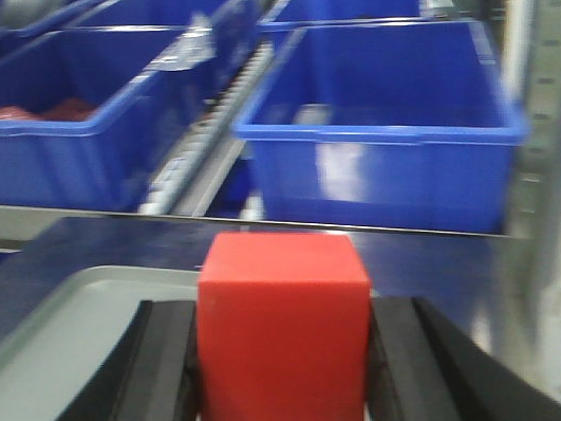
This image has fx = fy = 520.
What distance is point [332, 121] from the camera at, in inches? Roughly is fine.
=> 43 in
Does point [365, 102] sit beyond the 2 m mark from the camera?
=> no
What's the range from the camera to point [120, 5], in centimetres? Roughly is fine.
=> 132 cm
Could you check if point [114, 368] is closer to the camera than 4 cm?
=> no
